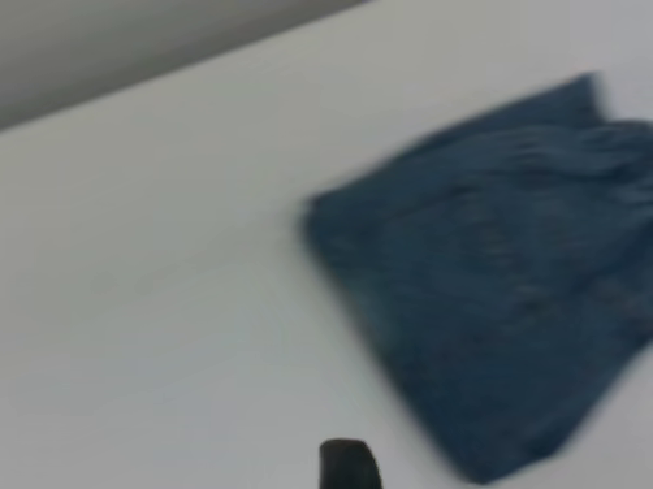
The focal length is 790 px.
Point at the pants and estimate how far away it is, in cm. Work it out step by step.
Pixel: (497, 288)
Opposite edges: (450, 128), (596, 403)
Size in the image = √((596 - 450)² + (403 - 128)²) = 311 px
Physical size ≈ 23.6 cm
Depth = focal length · physical size / size in the image = 790 · 23.6 / 311 = 59.9 cm
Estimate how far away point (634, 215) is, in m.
0.57
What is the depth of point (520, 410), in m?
0.54
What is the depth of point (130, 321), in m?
0.62
